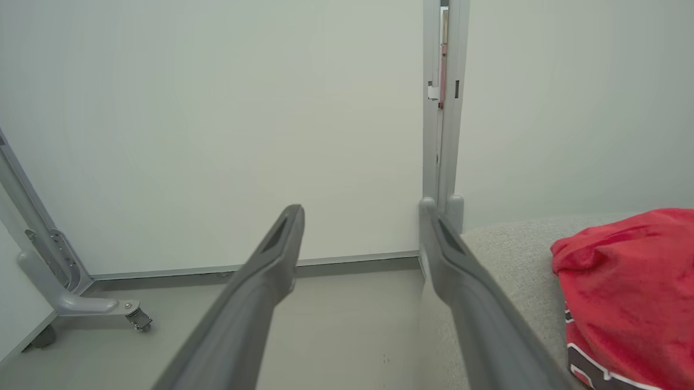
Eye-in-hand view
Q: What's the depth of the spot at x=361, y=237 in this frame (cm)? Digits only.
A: 74.5
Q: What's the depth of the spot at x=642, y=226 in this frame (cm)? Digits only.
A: 19.3
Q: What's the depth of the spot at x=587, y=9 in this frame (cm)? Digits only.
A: 51.0
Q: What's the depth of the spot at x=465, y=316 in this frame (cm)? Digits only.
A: 7.1
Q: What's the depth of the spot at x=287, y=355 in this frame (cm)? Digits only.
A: 62.4
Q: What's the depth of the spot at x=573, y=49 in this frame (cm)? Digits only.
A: 54.2
